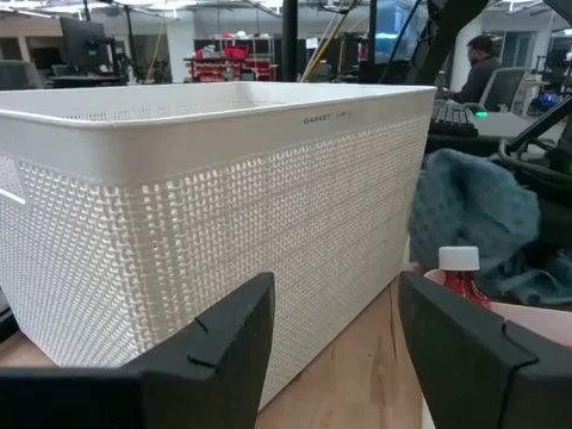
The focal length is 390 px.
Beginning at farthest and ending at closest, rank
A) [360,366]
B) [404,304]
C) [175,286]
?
[360,366] → [175,286] → [404,304]

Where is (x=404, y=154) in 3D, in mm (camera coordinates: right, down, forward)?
(107, -54, 343)

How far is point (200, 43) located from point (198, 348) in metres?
5.28

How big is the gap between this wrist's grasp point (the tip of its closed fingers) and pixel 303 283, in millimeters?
169

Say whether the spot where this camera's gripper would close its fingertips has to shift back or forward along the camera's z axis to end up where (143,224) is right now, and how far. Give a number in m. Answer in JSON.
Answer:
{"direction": "forward", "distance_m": 0.056}

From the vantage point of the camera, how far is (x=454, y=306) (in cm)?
7.8

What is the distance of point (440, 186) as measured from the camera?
14.54 inches

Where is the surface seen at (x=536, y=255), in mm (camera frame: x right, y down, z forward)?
(251, 41, 371)

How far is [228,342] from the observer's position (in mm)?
65

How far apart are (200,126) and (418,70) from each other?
51.5 centimetres

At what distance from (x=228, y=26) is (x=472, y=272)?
16.601ft

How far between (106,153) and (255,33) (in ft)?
16.57

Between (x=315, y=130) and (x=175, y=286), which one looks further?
(x=315, y=130)

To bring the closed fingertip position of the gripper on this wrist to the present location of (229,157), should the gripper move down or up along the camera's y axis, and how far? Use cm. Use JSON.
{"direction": "up", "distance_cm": 4.7}

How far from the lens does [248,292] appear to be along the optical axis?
0.291 feet

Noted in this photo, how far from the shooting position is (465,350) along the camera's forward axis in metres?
0.07

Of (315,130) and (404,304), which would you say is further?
(315,130)

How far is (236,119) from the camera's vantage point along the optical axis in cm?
18.1

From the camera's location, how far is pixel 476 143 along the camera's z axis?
3.284ft

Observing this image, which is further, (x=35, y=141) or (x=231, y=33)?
(x=231, y=33)

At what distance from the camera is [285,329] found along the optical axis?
0.28 meters

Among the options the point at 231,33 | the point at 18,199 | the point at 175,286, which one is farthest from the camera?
the point at 231,33

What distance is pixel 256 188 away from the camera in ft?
0.68

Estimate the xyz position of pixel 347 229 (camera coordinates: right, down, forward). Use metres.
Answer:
(0.049, 0.012, 0.306)

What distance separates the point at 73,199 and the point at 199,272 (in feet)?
0.21

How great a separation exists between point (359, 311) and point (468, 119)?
916 mm

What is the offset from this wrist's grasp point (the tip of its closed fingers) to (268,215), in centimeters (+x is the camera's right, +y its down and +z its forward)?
(-2.5, -2.0, 11.2)
